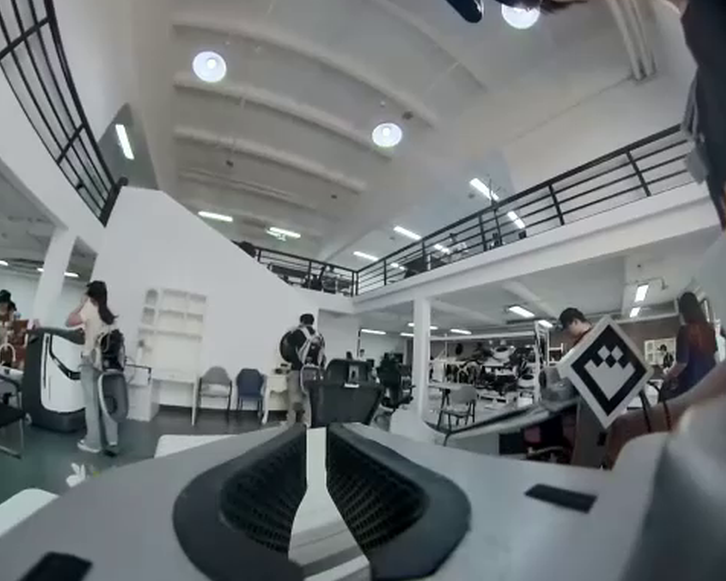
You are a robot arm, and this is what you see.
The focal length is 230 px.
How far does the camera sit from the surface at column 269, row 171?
4.78 m
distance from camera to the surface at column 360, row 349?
5.95 m
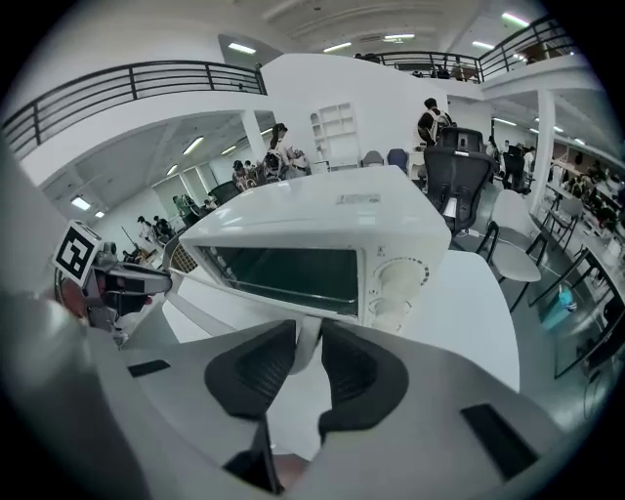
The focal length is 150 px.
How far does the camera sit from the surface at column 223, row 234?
0.18 m
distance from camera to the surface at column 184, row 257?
1.15 m
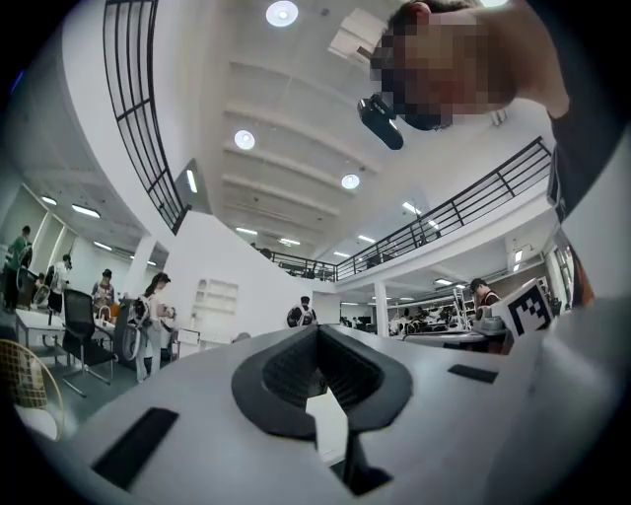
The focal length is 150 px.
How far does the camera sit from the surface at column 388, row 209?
4.49 m
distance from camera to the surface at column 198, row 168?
3.16 m
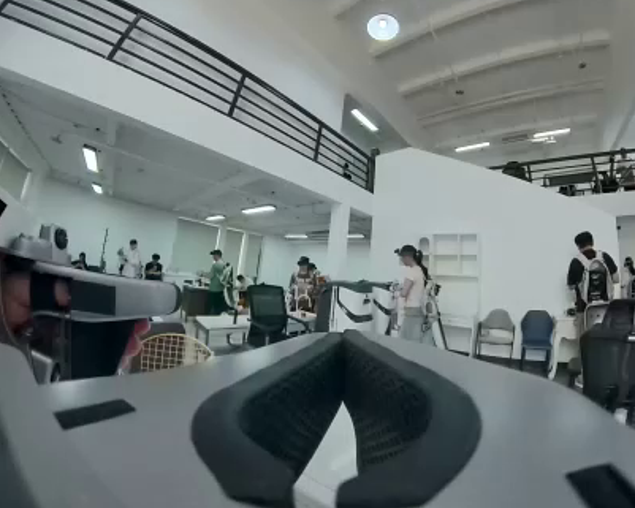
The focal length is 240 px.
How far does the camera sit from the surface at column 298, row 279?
3.70 m
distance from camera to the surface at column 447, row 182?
3.22 m
